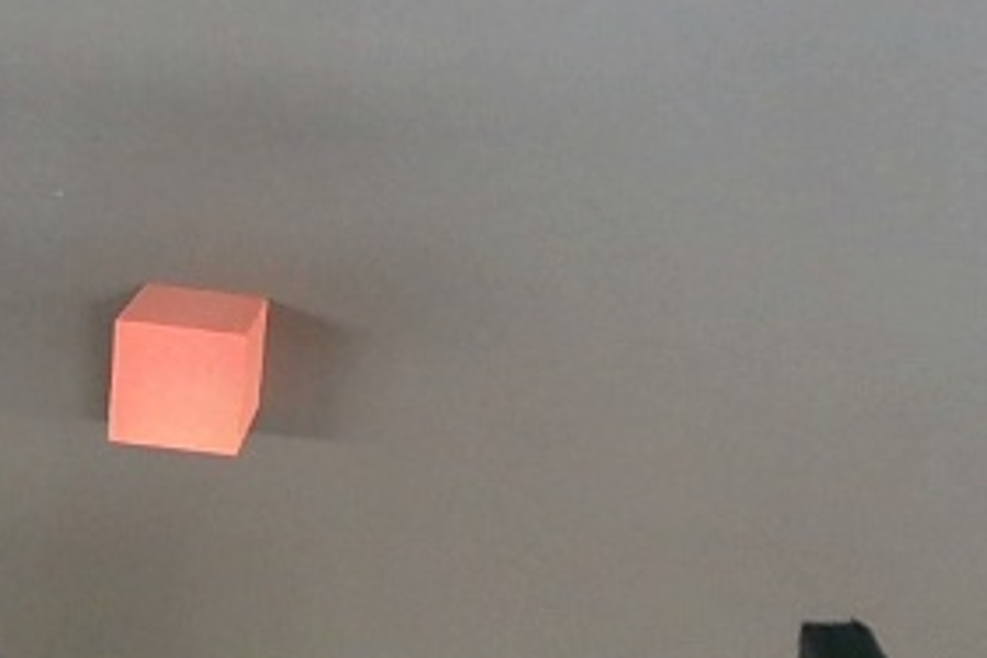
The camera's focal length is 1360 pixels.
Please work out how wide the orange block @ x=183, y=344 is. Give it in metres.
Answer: Somewhere near 0.068 m.
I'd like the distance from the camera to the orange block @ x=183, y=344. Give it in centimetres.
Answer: Depth: 62.9 cm.
